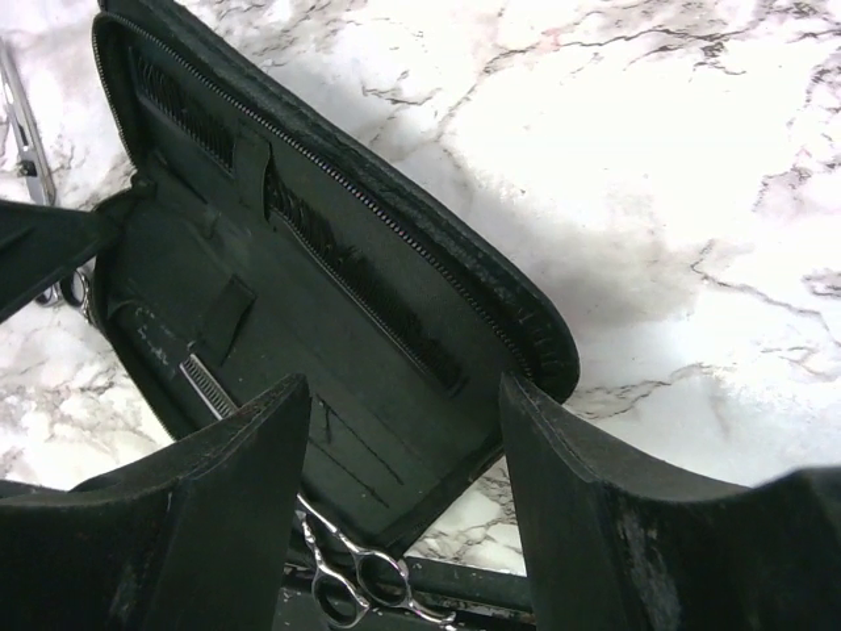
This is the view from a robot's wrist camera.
Along the gripper's pointing direction, would the case located at (267,253) lie beyond a 20 cm advance?
=> No.
Guess how far the plain scissors located at (365,597) is from the lens. Answer in centimetres.
=> 24.0
Work out how far left or right the black comb located at (348,266) is from the claw. Answer in centimetres.
=> left: 2.2
How much reach is still needed along the approach axis to get level with the black comb located at (348,266)? Answer in centimetres.
=> 6.0
Compute the lateral displacement of the plain scissors located at (365,597) from the center of the fingertips. Answer in centimetres.
=> left: 2.1
Is the case located at (267,253) right of the gripper or left of it?
=> left
